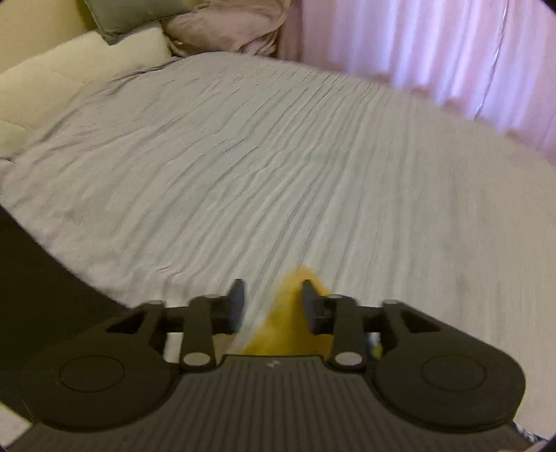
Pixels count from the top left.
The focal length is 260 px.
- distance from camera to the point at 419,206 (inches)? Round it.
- 11 in.
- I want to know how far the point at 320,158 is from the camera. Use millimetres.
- 338 mm.
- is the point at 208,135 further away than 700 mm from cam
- No.
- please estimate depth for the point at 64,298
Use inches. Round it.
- 7 in.
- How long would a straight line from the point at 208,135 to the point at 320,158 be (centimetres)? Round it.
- 17 cm.
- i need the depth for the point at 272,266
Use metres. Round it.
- 0.23 m.
